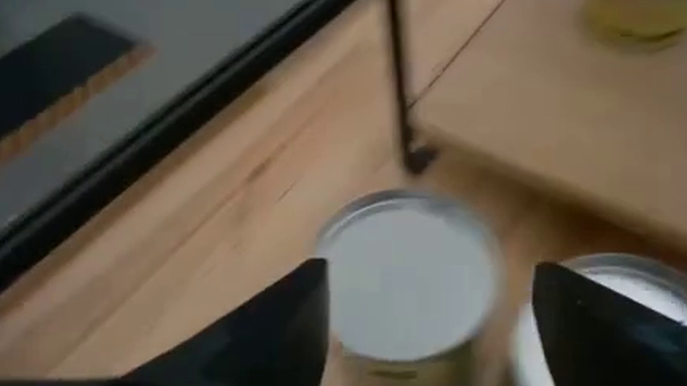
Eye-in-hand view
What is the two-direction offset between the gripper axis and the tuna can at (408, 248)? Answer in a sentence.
To center the tuna can at (408, 248) on the tool axis, the gripper moves 0.6 cm to the left and 2.4 cm down.
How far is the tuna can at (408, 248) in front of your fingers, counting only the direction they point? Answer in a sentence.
Measured along the approach axis, the fingertips are short of the tuna can at (408, 248) by 7.0 cm.
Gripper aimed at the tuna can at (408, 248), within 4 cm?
yep
